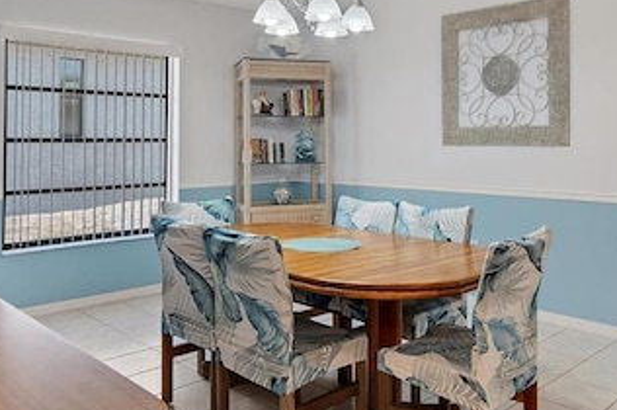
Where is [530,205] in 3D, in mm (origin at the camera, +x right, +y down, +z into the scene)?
(1555, 4, 3999)

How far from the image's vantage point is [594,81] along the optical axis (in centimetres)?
360

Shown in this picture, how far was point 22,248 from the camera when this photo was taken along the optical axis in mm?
4342

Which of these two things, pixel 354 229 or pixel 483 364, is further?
pixel 354 229

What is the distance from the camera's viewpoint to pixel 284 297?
213cm

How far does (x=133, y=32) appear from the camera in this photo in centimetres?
465

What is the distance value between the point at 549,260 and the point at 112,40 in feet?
11.7

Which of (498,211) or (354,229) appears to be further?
(498,211)

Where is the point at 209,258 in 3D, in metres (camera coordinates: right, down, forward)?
(-0.37, 0.20, 2.37)

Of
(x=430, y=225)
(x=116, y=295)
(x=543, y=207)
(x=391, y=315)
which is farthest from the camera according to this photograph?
(x=116, y=295)

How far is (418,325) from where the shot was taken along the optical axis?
282cm

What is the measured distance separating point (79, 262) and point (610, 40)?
3995 mm

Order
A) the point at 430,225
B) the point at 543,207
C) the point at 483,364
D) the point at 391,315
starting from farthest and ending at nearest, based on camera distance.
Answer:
the point at 543,207, the point at 430,225, the point at 391,315, the point at 483,364

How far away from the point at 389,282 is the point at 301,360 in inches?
17.3

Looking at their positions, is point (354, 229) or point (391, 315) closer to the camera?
point (391, 315)

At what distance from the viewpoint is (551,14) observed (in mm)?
3746

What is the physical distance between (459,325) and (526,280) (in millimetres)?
1040

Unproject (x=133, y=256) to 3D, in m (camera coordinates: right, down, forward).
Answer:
(-1.35, 0.39, 4.83)

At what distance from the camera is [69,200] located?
4514 millimetres

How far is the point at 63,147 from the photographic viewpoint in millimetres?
4461

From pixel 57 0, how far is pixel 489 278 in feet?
12.3

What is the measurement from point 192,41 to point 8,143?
5.28ft

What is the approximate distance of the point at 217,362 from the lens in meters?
2.57
